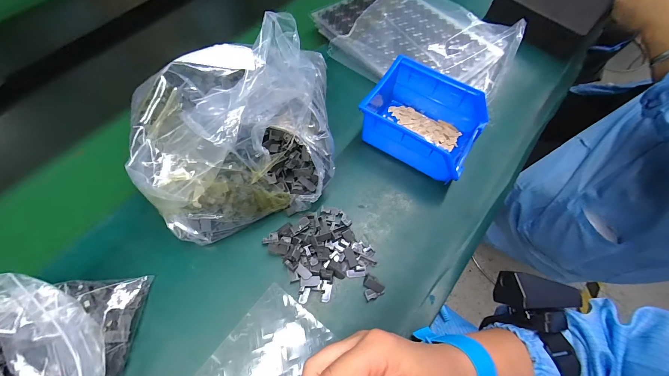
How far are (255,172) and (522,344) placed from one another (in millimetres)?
270

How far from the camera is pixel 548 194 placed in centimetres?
60.6

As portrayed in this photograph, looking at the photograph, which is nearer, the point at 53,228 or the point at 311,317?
the point at 311,317

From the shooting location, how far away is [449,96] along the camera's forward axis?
36.6 cm

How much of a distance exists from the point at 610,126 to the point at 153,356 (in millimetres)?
781

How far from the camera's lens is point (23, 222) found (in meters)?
0.350

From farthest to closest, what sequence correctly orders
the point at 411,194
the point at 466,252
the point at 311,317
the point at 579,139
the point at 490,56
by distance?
1. the point at 579,139
2. the point at 490,56
3. the point at 411,194
4. the point at 466,252
5. the point at 311,317

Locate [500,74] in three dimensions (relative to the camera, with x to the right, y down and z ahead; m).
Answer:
(0.255, -0.175, 0.441)

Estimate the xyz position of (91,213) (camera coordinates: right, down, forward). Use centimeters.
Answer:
(-30.0, 3.2, 35.4)

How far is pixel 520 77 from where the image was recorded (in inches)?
17.55

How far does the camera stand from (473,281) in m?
1.080

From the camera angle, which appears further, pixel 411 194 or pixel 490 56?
pixel 490 56

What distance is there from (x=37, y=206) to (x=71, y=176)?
2.04 inches

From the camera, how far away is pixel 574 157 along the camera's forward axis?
569 millimetres

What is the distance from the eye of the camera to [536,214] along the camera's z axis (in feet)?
2.111

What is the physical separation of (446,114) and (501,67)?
147mm

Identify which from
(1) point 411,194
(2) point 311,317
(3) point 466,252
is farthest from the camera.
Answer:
(1) point 411,194

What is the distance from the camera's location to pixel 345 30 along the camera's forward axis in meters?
0.465

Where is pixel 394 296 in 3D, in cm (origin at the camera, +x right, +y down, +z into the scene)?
(6.5, 11.8, 31.0)

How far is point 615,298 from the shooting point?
3.580 feet

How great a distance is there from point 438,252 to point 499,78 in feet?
0.968

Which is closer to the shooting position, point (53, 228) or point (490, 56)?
point (53, 228)

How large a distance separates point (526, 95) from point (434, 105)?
0.165m
